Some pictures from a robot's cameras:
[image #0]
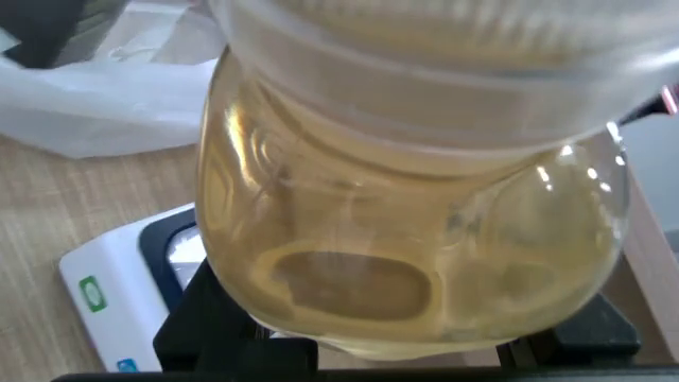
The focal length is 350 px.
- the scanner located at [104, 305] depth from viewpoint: 16 cm
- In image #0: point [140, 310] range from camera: 15 cm
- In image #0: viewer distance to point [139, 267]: 16 cm
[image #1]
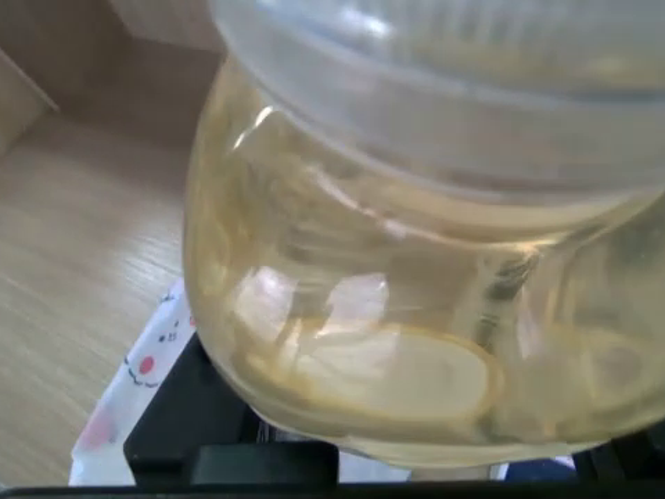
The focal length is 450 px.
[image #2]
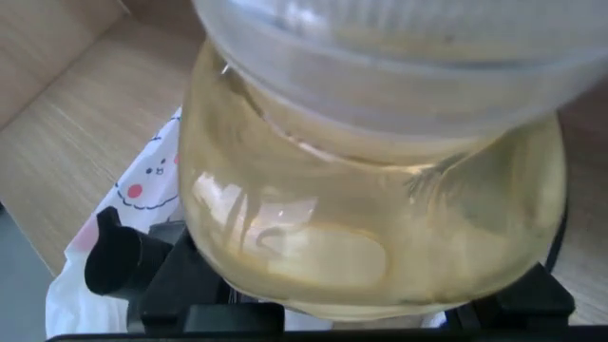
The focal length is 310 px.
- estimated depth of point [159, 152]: 24 cm
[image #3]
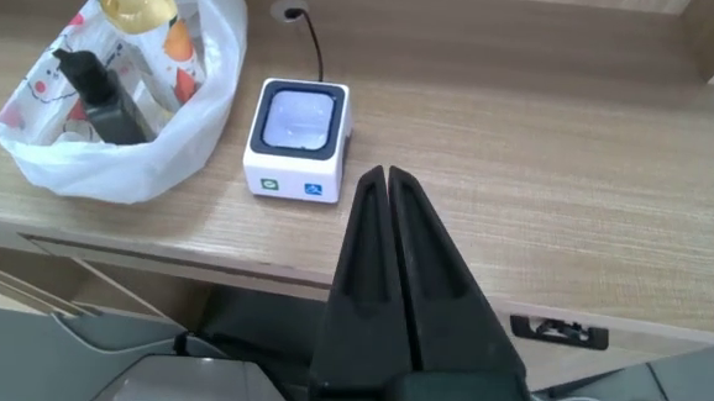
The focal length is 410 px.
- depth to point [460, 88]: 50 cm
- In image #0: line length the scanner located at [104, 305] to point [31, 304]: 4 cm
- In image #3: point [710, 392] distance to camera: 102 cm
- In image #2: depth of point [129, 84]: 43 cm
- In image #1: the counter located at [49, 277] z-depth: 44 cm
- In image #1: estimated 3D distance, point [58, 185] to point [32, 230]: 6 cm
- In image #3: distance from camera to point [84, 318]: 102 cm
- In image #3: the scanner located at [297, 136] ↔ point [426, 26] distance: 30 cm
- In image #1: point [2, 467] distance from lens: 35 cm
